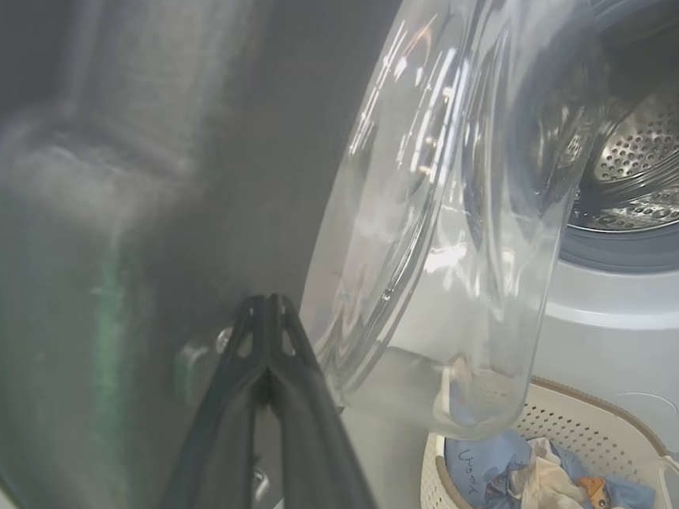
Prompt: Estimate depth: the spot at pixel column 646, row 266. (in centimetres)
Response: 51.4 centimetres.

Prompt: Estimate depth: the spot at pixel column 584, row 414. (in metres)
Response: 0.573 metres.

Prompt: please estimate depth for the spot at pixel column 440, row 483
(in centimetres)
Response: 51.5 centimetres.

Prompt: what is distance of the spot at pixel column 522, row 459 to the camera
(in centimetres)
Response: 52.7 centimetres.

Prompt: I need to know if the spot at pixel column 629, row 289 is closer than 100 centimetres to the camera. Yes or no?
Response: Yes.

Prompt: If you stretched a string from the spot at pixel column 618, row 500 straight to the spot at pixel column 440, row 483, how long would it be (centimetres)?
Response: 21.4 centimetres.

